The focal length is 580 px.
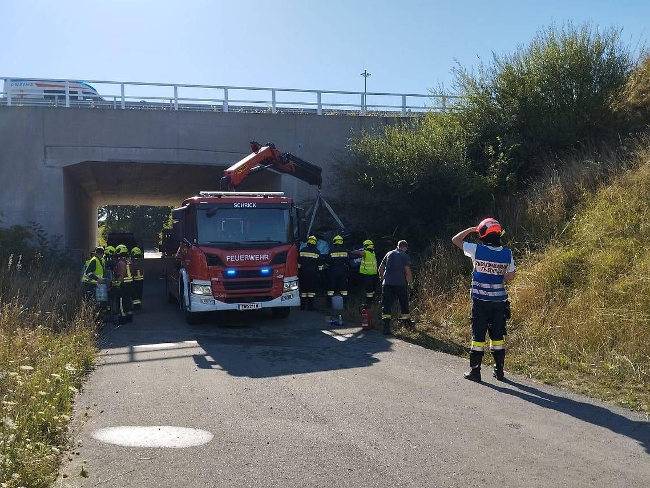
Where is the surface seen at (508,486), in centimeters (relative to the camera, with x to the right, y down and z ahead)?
(130, 171, 410)

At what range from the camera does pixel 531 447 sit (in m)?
4.82

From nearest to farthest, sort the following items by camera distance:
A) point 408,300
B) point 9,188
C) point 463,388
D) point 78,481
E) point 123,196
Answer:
point 78,481, point 463,388, point 408,300, point 9,188, point 123,196

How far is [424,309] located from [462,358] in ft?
9.59

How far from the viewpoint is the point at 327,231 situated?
1705 centimetres

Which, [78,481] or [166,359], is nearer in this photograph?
[78,481]

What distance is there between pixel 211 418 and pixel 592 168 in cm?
1061

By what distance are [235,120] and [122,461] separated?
632 inches

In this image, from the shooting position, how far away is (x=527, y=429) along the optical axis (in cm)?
527

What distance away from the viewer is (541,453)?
470 cm

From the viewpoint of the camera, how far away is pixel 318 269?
13375mm

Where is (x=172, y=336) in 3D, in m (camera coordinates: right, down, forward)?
(-2.82, 1.71, 10.58)

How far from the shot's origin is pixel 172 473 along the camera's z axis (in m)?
4.32

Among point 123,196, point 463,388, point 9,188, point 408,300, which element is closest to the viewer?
point 463,388

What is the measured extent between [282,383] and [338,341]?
2.98 meters

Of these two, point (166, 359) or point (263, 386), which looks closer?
point (263, 386)

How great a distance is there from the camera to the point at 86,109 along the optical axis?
60.4 feet

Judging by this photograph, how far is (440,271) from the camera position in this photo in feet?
40.5

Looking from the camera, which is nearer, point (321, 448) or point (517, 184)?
point (321, 448)

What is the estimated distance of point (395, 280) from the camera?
10.5m

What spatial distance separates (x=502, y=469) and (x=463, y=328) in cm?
549

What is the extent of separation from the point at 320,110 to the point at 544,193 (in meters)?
9.27

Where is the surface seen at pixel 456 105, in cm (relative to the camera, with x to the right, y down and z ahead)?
(378, -399, 1668)
